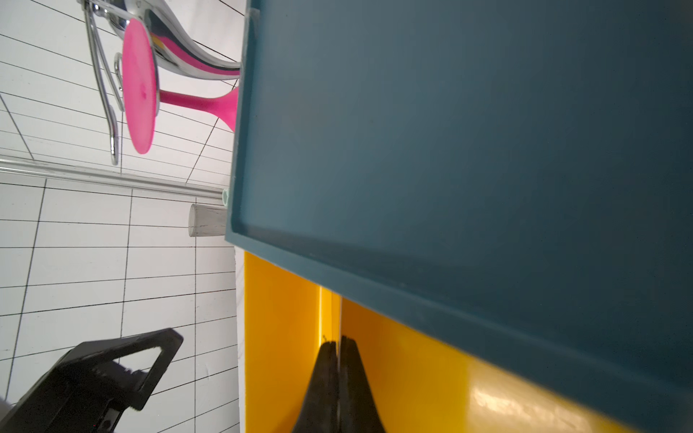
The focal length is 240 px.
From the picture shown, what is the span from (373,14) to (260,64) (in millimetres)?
86

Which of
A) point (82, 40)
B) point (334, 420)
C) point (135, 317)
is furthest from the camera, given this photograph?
point (135, 317)

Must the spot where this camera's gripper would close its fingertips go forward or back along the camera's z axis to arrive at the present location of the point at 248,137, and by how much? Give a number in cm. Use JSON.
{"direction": "forward", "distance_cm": 3.6}

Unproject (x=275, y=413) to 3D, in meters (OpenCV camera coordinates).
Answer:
(-0.046, 0.132, 0.174)

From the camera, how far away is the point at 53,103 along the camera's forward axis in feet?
1.492

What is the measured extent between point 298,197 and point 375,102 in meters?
0.041

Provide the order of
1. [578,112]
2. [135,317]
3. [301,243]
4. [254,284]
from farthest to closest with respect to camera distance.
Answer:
[135,317]
[254,284]
[301,243]
[578,112]

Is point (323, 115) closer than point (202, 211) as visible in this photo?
Yes

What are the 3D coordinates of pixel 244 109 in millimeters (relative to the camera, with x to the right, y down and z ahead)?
(-52, -55, 134)

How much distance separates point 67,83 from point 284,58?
22.46 inches

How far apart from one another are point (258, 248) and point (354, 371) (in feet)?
0.184

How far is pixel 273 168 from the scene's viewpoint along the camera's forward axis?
0.106 m

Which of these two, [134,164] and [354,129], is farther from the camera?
[134,164]

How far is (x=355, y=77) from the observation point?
0.068 m

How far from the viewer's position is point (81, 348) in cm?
18.8

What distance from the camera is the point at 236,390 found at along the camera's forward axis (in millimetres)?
765

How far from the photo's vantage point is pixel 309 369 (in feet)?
0.617

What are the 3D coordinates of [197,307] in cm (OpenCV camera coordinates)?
(-44.5, 26.9, 76.6)

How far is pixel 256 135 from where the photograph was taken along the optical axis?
0.407 feet

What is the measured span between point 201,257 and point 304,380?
2.487 ft

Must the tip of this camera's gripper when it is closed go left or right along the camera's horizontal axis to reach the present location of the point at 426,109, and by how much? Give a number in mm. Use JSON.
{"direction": "right", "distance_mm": 18}

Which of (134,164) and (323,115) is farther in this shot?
(134,164)

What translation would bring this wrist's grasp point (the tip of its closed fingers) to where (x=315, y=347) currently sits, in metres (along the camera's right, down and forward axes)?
(-0.019, 0.045, 0.094)

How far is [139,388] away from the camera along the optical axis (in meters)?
0.196

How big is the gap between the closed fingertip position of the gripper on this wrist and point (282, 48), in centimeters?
12.3

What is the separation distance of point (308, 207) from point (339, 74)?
40 mm

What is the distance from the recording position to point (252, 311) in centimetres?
15.6
